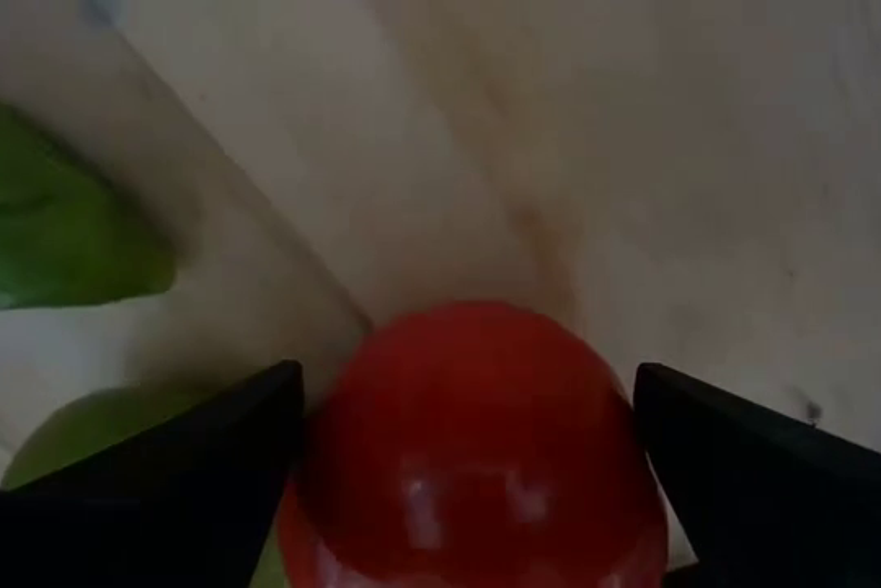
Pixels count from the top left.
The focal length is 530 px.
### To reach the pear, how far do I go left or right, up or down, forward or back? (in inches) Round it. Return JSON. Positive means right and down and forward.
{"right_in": -4, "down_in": 1, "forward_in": 0}

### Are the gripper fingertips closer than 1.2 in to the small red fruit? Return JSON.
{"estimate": true}

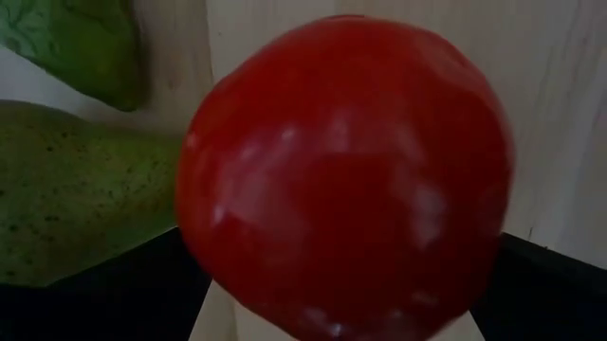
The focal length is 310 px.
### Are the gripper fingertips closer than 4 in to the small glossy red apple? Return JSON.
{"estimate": true}

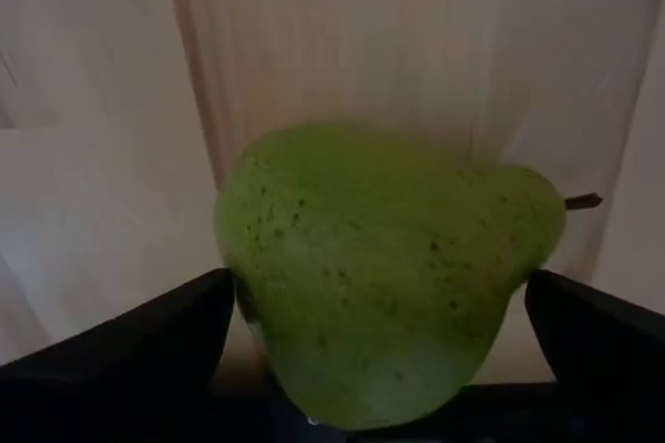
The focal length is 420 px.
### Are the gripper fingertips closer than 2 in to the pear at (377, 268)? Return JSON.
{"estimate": true}

